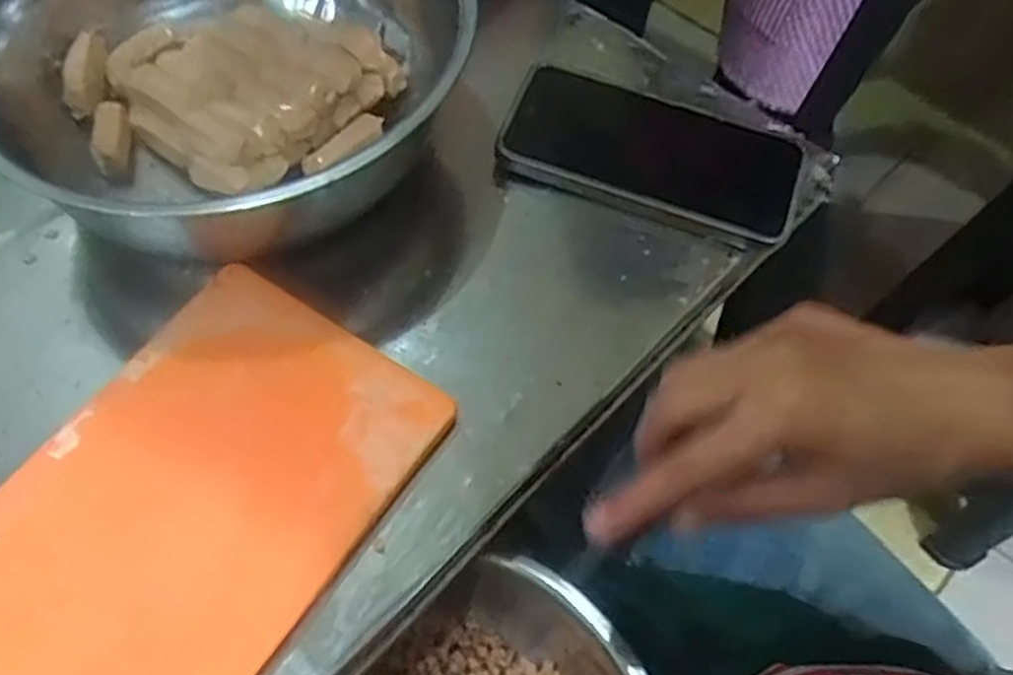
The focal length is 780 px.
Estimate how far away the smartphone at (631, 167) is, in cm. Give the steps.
Edge pixels: (510, 116), (794, 198)
Actual size across the line of sight ≈ 16.9 cm
Size in the image = sqrt((794 - 510)^2 + (198 - 116)^2) = 296 px
Depth = focal length * actual size / size in the image = 780 * 16.9 / 296 = 44.5 cm
